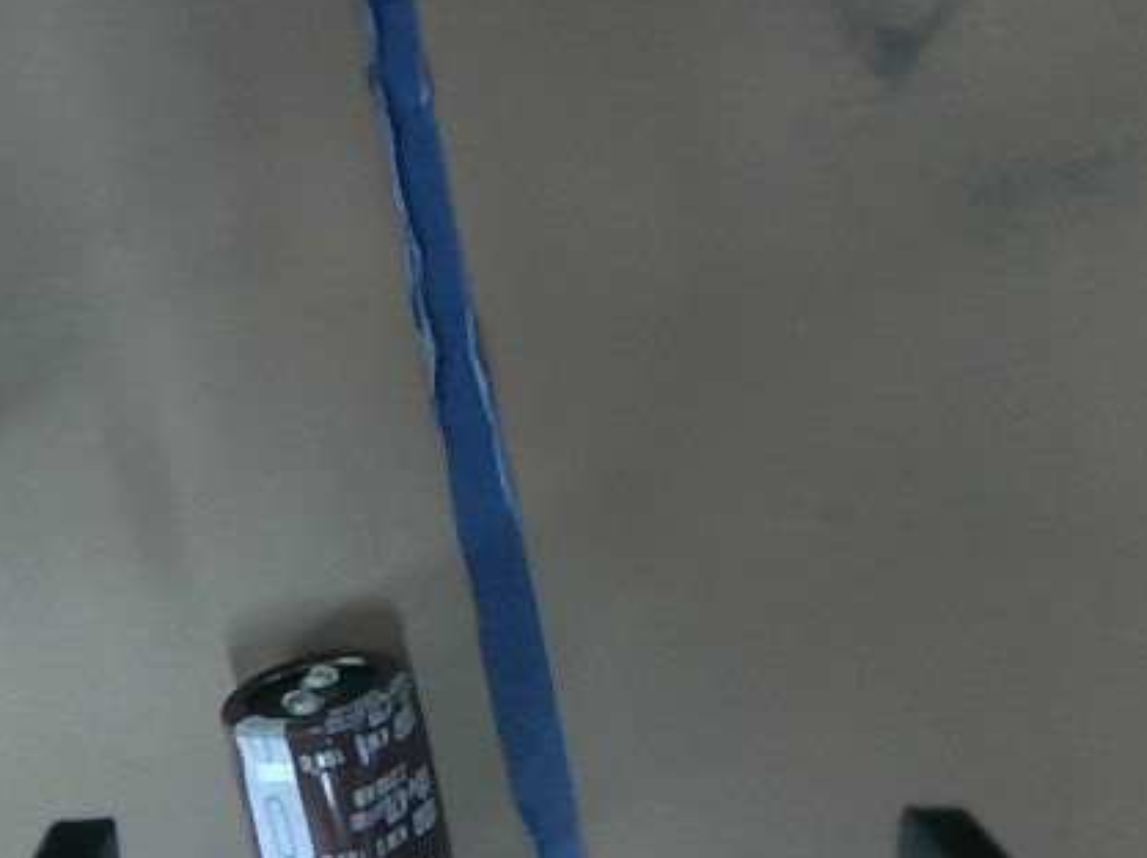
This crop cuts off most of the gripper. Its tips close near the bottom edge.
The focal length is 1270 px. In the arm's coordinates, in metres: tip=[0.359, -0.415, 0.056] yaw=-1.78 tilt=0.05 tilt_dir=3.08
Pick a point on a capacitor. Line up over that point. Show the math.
Capacitor: at (325, 727)
Where the gripper would land: (468, 671)
Error right in the image ≈ -0.023 m
Error up in the image ≈ 0.002 m
Image right, in the arm's axes = (cos(yaw), sin(yaw)) = (cos(-1.78), sin(-1.78)) = (-0.208, -0.978)
Image up, in the arm's axes = (-sin(yaw), cos(yaw)) = (0.978, -0.208)
Move = error right × image right + error up × image up = -0.023 × (-0.208, -0.978) + 0.002 × (0.978, -0.208) = (0.007, 0.022) m
New position = tip + move = (0.359, -0.415) + (0.007, 0.022) = (0.366, -0.393) m
Length of the move = √(0.007² + 0.022²) = 0.023 m
Lined up to begin with (within 0.02 m)? 0.023 ≥ 0.02, so no
